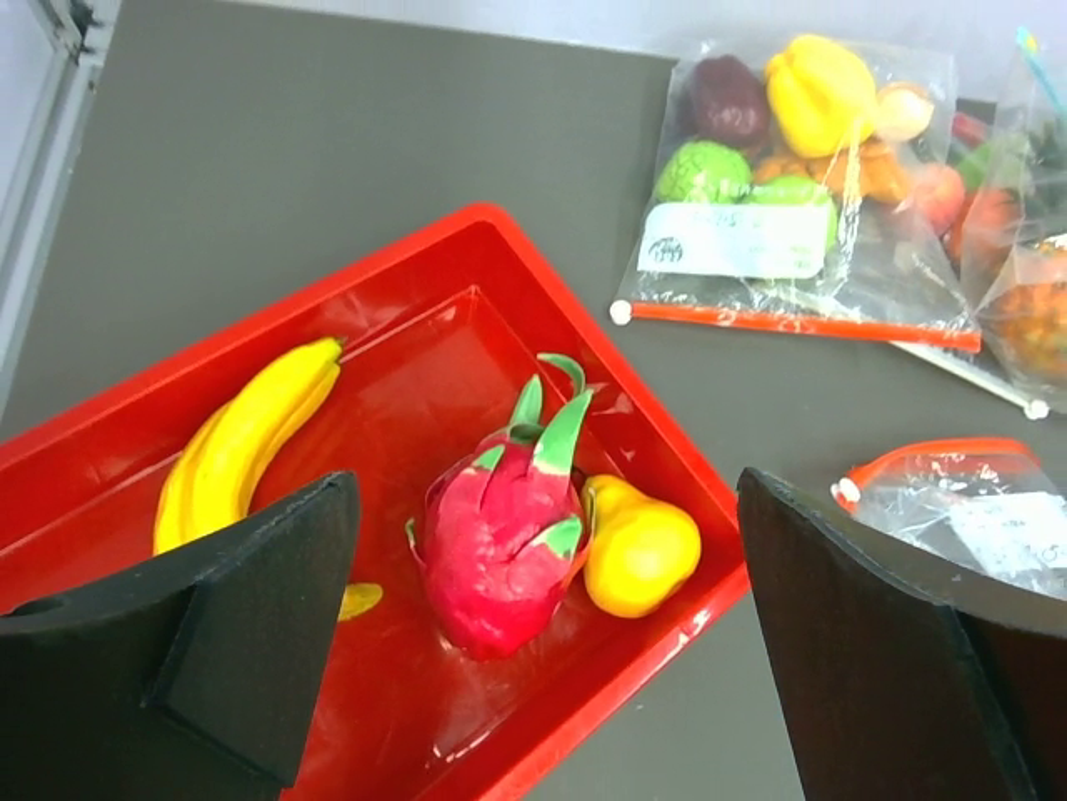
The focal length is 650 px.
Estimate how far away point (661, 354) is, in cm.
50.0
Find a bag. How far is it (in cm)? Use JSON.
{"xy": [806, 192], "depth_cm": 47.6}
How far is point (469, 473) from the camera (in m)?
0.351
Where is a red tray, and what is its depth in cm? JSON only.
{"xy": [445, 316], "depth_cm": 47.6}
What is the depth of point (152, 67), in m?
0.519
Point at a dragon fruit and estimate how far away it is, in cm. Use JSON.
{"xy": [497, 543], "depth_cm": 33.2}
